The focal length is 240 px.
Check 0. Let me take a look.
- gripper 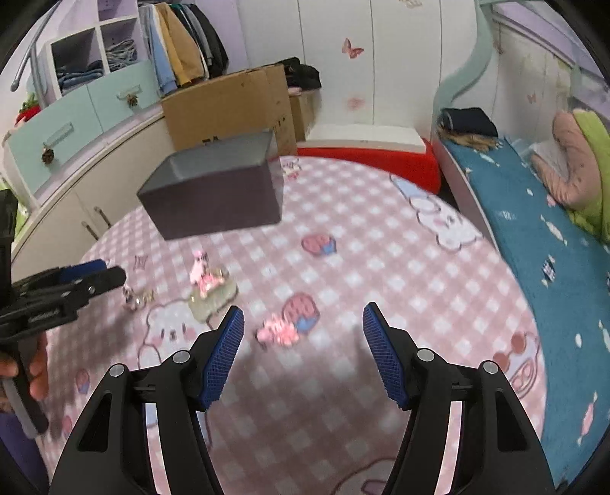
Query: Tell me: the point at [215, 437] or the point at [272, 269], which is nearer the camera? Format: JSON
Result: {"value": "point at [215, 437]"}
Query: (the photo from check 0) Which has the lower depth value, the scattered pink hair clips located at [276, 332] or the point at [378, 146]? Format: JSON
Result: {"value": "scattered pink hair clips located at [276, 332]"}
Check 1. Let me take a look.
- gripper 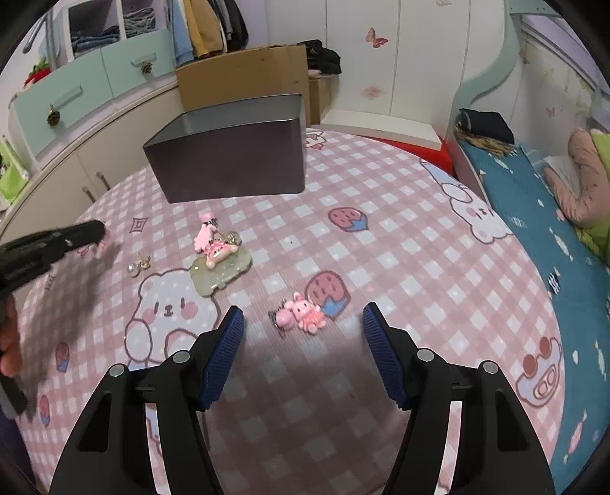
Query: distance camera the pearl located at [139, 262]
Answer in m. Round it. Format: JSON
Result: {"value_m": 0.17}
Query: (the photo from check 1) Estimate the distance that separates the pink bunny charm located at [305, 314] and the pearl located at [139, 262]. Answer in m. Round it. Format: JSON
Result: {"value_m": 0.15}
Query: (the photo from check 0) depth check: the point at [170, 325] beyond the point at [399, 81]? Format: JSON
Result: {"value": false}
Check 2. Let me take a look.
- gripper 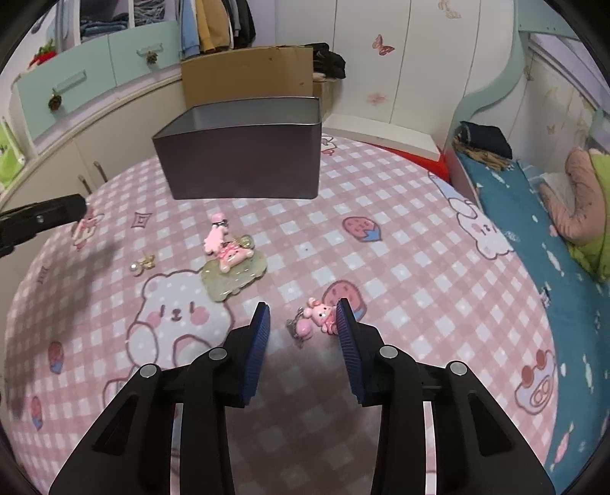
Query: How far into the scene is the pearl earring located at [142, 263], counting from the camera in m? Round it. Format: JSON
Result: {"value_m": 0.16}
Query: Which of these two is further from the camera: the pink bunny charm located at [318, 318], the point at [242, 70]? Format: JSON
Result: {"value": "point at [242, 70]"}
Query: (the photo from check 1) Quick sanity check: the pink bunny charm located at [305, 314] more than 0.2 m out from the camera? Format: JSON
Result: {"value": false}
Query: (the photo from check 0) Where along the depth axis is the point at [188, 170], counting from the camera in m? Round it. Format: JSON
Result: {"value_m": 0.20}
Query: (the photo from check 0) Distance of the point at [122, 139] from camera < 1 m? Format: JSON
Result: {"value": true}
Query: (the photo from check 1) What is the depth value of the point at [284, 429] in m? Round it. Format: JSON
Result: {"value_m": 0.09}
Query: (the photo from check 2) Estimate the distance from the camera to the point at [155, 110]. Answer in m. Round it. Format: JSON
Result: {"value_m": 0.63}
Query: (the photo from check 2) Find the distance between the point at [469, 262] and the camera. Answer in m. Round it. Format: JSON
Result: {"value_m": 0.16}
